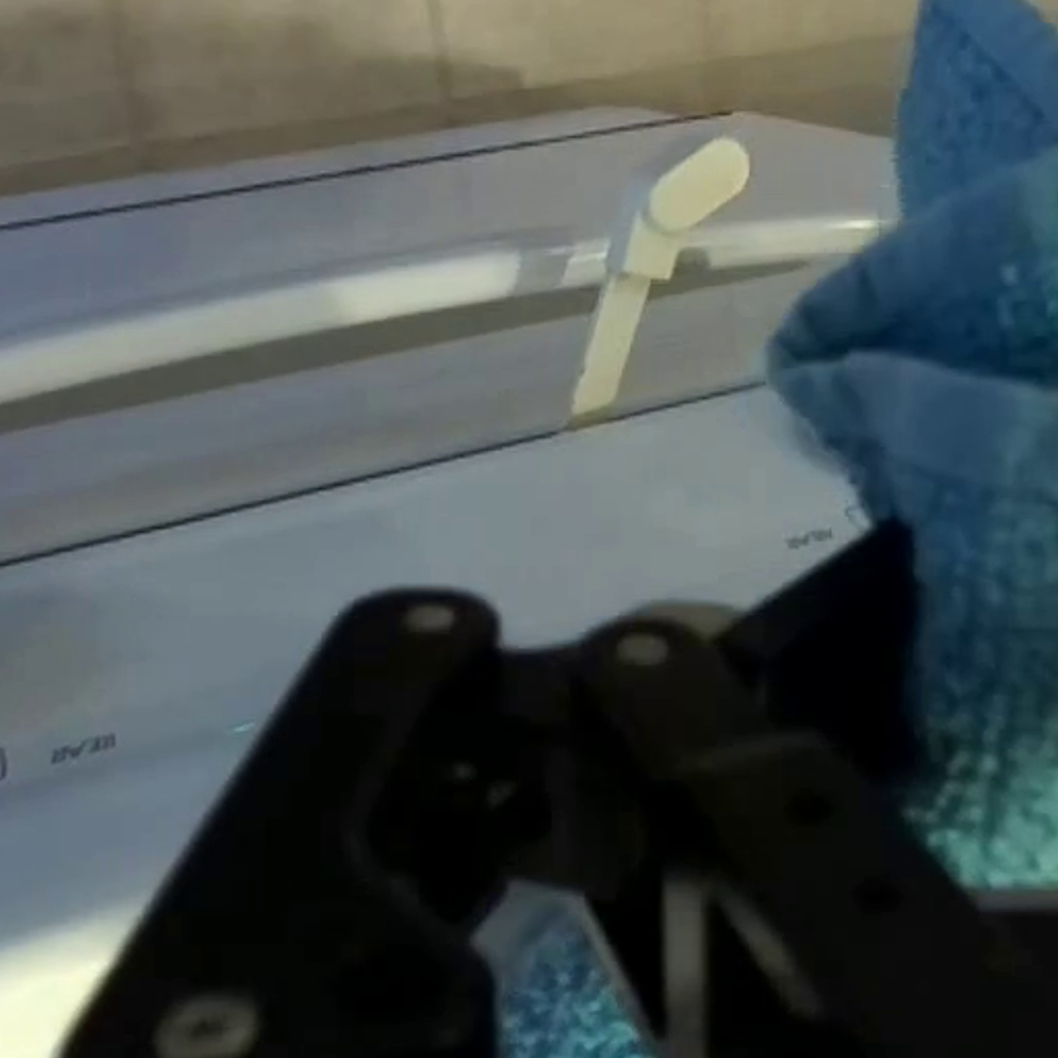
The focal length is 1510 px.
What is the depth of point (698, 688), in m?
0.118
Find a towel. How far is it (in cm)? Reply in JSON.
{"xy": [1007, 396], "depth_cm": 13.5}
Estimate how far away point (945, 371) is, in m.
0.141
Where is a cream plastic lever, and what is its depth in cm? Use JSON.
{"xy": [688, 186], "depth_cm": 37.7}
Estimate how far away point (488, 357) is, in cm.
46.0
